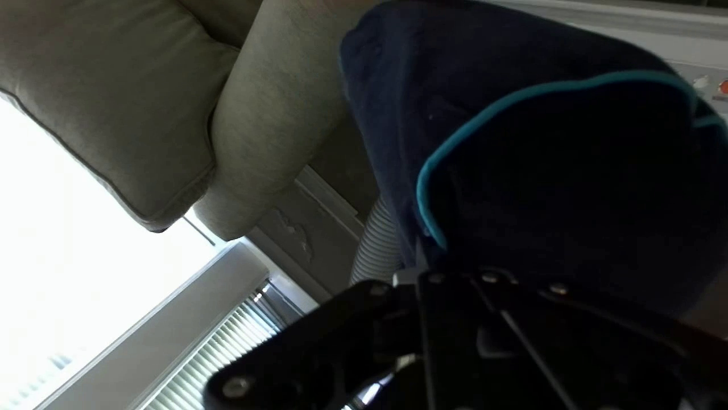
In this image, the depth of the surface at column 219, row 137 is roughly 99.8 cm.
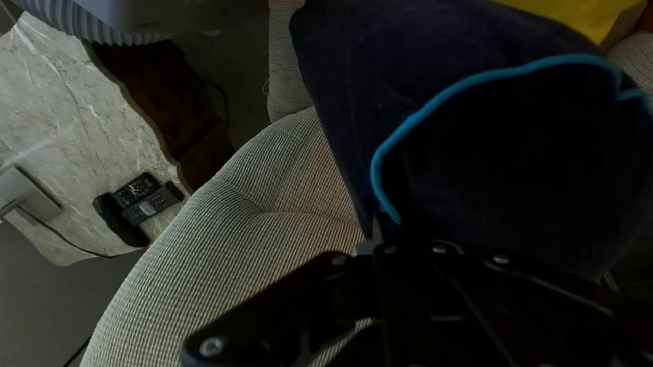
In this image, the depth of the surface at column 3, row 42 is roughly 74.0 cm.
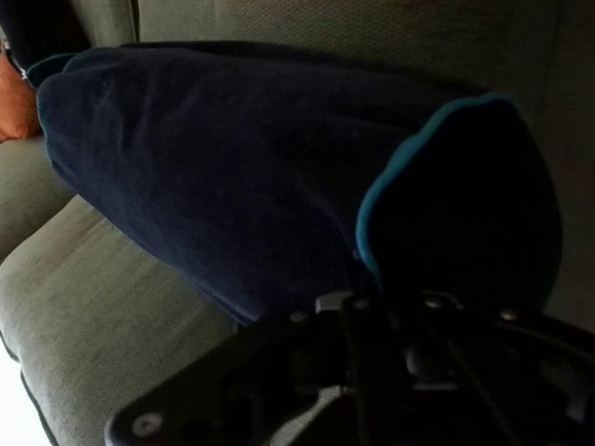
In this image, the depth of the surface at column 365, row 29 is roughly 28.2 cm.
